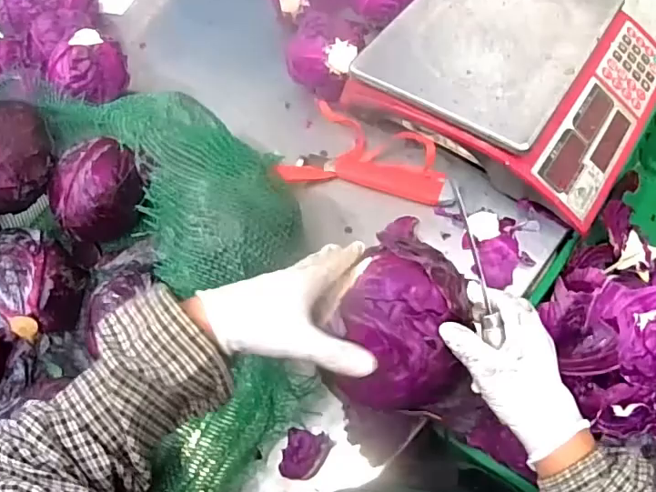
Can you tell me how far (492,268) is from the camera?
55.9 cm

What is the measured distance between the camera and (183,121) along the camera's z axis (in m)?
0.58

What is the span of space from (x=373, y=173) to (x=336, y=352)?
310mm

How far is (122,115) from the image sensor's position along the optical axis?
59.0 cm

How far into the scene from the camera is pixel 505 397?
14.83 inches

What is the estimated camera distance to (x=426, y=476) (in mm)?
439

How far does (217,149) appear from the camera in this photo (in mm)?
543

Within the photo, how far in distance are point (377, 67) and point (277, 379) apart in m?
0.34

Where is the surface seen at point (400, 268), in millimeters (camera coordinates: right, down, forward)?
(56, 17, 430)

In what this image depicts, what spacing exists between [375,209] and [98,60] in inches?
17.18

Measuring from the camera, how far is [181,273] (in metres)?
0.49

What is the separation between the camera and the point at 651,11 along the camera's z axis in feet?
3.40

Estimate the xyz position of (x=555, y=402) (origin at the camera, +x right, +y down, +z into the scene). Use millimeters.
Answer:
(163, 117, 372)

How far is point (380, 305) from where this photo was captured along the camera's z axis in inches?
16.38

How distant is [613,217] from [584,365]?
274mm

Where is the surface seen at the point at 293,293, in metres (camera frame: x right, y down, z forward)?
(-0.025, 0.035, 0.406)
